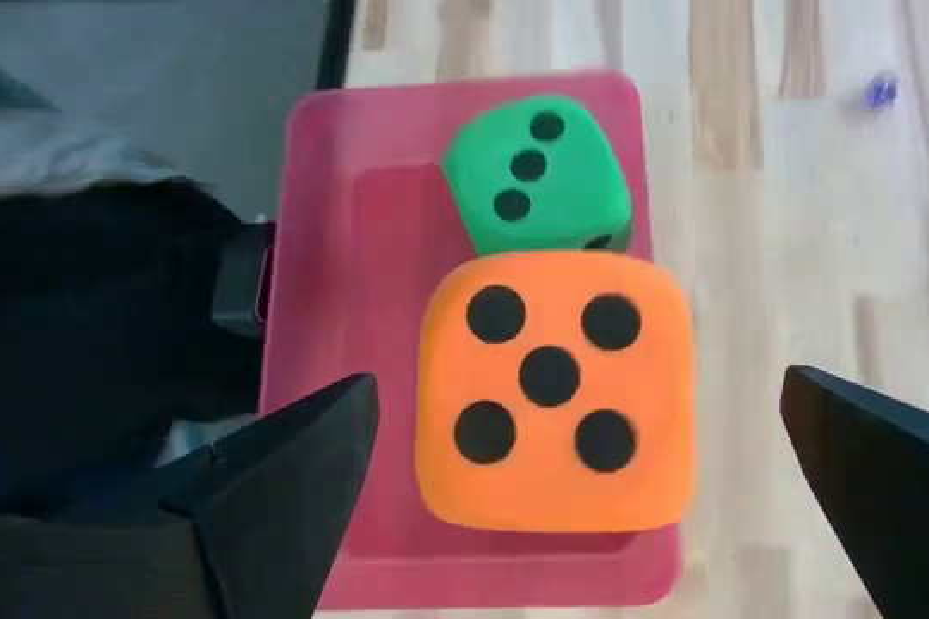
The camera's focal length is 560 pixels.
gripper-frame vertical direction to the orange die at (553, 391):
Down
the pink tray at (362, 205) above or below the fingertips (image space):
Above
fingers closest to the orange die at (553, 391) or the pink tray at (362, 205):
The orange die
